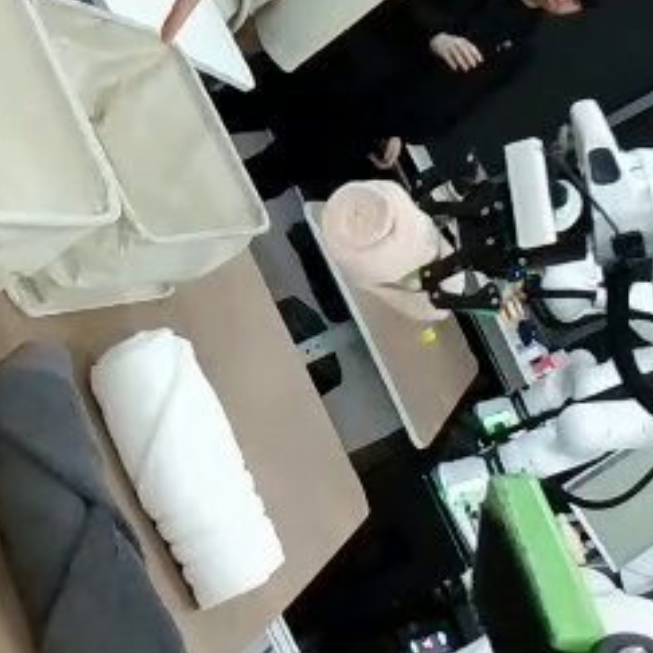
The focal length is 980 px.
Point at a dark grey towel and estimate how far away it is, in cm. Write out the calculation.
Position in the image: (17, 417)
Edge pixels: (5, 550), (115, 507)
Size in the image = √((115 − 5)² + (550 − 507)²) = 118 px
Physical size ≈ 6.8 cm
Depth = focal length × physical size / size in the image = 980 × 6.8 / 118 = 56.5 cm
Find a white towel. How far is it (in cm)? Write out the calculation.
Position in the image: (165, 417)
Edge pixels: (129, 340), (244, 592)
Size in the image = √((244 − 129)² + (592 − 340)²) = 277 px
Physical size ≈ 20.8 cm
Depth = focal length × physical size / size in the image = 980 × 20.8 / 277 = 73.6 cm
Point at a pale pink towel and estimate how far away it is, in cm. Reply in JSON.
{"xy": [404, 237], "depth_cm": 75.1}
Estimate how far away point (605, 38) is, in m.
4.11
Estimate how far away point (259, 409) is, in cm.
101.2
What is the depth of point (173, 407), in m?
0.70
